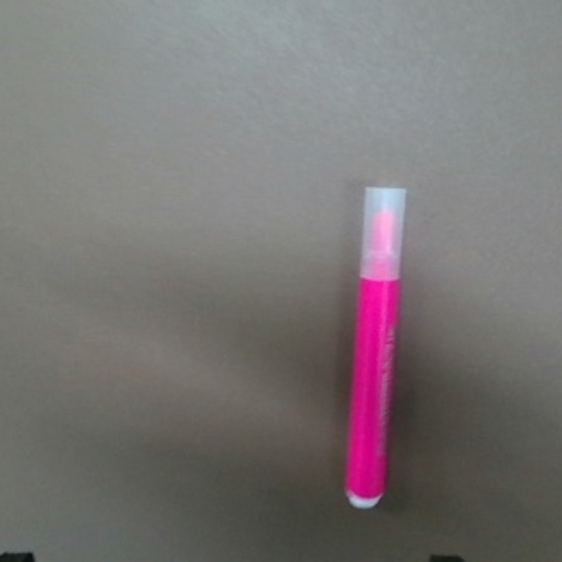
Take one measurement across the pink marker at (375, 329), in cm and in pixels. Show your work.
Actual size ≈ 13.4 cm
Opposite edges: (363, 508), (386, 188)
Apparent size = √((386 − 363)² + (508 − 188)²) = 321 px
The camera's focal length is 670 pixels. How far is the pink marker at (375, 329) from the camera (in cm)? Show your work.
Distance = focal length × actual size ÷ apparent size = 670 × 13.4 ÷ 321 = 28.0 cm
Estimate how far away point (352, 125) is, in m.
0.258
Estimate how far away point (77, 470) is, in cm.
30.2
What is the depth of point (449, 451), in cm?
28.2
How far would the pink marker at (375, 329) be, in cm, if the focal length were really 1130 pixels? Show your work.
Distance = focal length × actual size ÷ apparent size = 1130 × 13.4 ÷ 321 = 47.2 cm
